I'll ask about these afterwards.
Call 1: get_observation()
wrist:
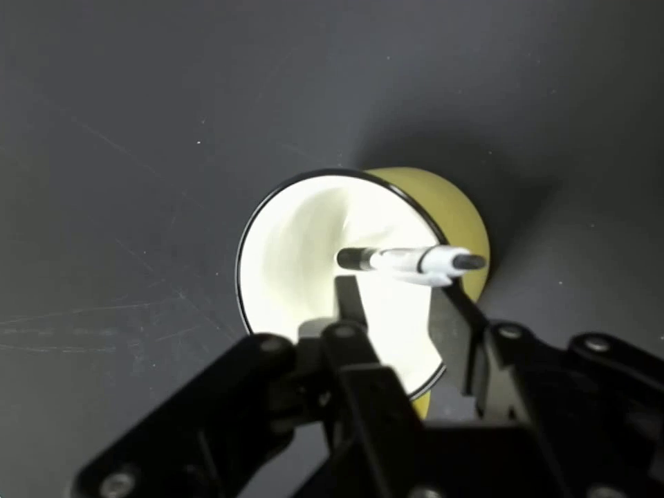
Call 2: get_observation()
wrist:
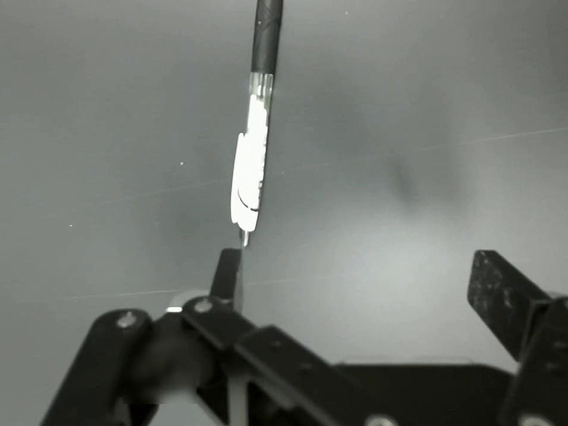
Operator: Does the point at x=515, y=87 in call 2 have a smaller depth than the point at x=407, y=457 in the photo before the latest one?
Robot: no
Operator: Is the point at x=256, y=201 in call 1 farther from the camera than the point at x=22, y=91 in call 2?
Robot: yes
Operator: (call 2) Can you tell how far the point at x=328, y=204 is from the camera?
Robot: about 238 millimeters
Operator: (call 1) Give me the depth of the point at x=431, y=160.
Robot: about 263 millimeters
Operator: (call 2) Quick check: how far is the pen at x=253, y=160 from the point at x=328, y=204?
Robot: about 47 millimeters
